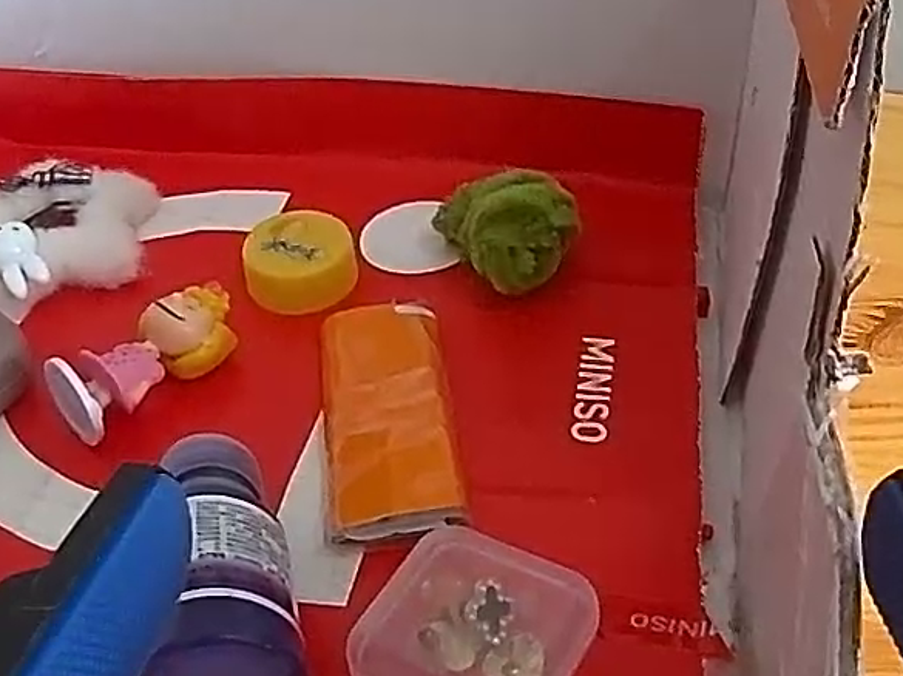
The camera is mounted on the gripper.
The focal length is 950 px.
What's the green fuzzy ball seen at (514, 219)'s width? Measure in m.
Approx. 0.028 m
How wide is the yellow lid from the gripper's point of view? Measure in m.
Approx. 0.027 m
need distance the yellow lid seen at (300, 255) to the purple bottle seen at (223, 673)
Measure in m.
Approx. 0.115 m
